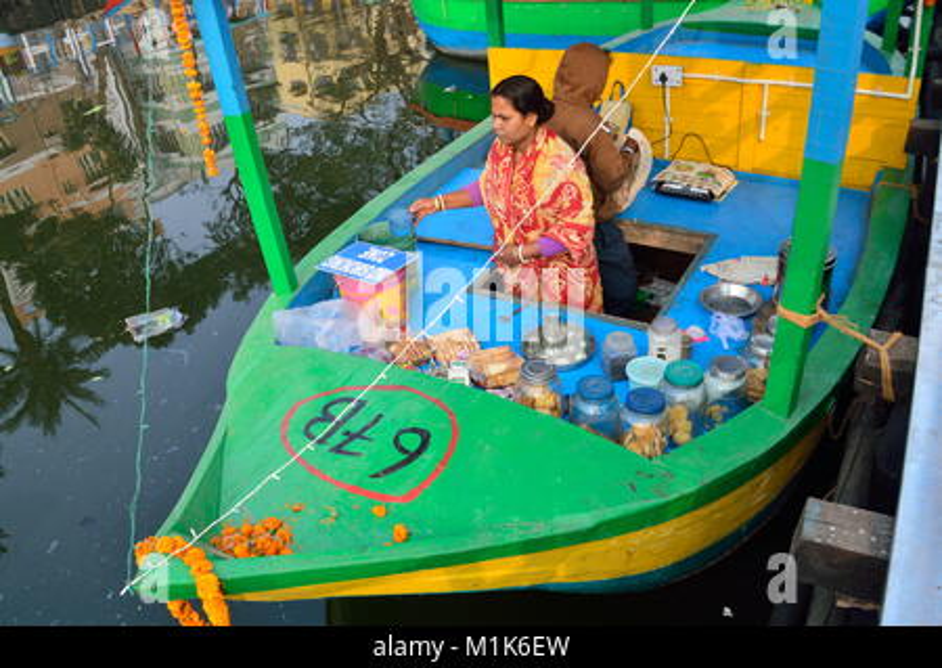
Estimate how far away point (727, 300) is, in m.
3.895
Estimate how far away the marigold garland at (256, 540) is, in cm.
272.7
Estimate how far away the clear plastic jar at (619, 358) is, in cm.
344.1
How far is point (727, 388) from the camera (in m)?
3.227
